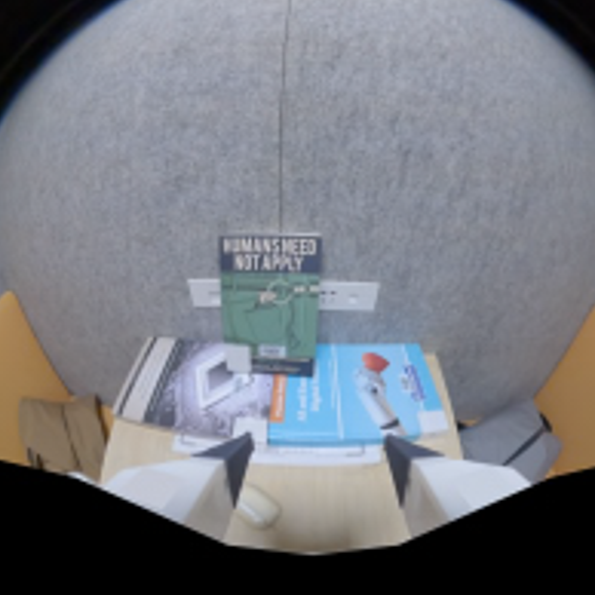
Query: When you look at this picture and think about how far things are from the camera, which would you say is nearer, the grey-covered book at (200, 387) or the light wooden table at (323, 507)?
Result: The light wooden table
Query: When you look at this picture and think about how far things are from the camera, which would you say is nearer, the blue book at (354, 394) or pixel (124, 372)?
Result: The blue book at (354, 394)
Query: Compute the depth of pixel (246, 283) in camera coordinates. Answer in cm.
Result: Approx. 35.9 cm
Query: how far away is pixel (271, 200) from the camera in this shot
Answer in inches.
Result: Approx. 13.1 in
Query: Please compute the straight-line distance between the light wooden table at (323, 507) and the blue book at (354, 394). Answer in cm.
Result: Approx. 17.1 cm
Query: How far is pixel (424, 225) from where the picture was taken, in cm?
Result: Approx. 33.7 cm
